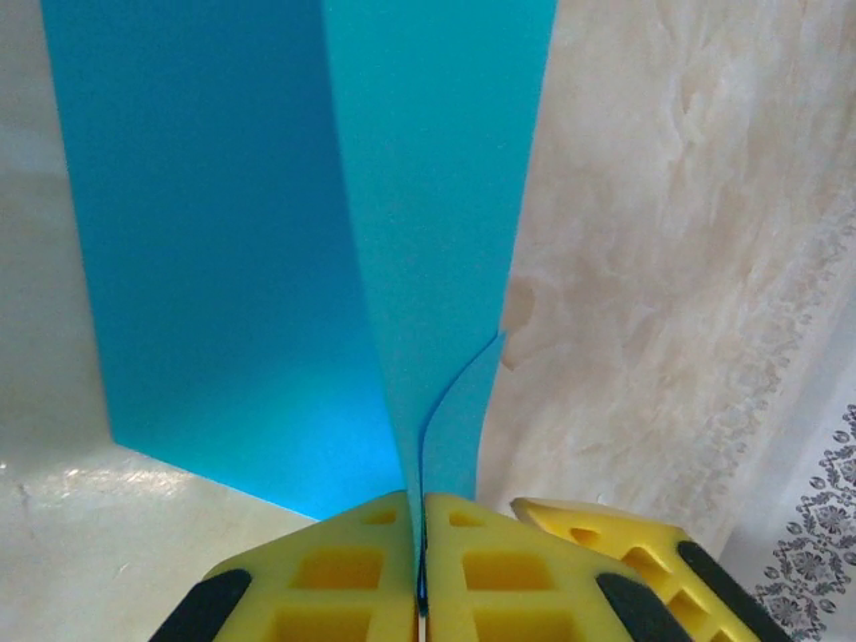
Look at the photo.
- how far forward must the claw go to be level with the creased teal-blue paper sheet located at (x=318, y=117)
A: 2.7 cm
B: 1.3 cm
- B: 1.3 cm
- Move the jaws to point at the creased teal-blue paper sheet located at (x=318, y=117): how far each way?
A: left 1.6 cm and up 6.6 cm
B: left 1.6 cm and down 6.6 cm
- A: left 1.6 cm and up 6.6 cm
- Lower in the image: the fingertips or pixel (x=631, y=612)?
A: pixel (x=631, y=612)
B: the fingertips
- A: pixel (x=631, y=612)
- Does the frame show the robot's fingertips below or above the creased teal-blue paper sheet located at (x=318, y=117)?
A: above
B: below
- B: below
